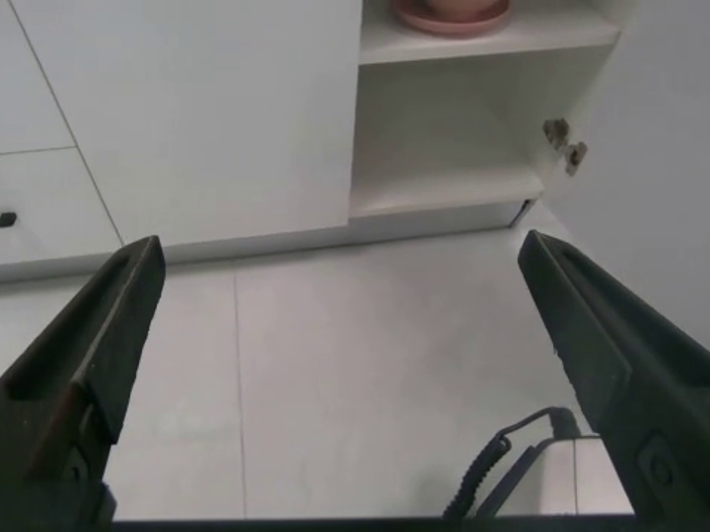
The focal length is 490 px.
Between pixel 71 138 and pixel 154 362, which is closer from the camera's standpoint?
pixel 71 138

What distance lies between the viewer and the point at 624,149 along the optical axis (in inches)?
29.36

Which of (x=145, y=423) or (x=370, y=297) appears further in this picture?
(x=370, y=297)

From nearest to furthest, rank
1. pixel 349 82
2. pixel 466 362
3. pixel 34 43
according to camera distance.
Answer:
pixel 34 43 → pixel 349 82 → pixel 466 362

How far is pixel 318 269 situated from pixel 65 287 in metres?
0.48

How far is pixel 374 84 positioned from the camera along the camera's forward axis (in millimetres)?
1129

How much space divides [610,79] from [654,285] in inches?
12.32

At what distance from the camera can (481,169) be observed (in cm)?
96.5

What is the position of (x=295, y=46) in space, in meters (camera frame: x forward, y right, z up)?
(0.599, -0.076, 0.275)

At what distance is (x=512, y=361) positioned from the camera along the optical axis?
84.9 centimetres

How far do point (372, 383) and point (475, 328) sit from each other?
0.724 feet

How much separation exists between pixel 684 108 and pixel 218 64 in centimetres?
59.7

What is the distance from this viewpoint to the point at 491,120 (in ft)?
3.51

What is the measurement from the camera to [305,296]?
89.5cm

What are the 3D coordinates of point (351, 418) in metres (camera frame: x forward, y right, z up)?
(0.755, -0.008, -0.240)

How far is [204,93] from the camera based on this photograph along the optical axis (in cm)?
61.6

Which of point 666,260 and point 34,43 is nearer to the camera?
point 34,43

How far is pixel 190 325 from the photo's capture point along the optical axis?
0.83 metres

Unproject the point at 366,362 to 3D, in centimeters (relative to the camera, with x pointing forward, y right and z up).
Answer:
(82.1, 1.6, -16.4)

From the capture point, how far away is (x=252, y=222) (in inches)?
31.84

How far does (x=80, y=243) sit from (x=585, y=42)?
32.52 inches

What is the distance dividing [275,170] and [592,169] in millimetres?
508

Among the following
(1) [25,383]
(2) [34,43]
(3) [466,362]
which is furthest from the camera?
(3) [466,362]
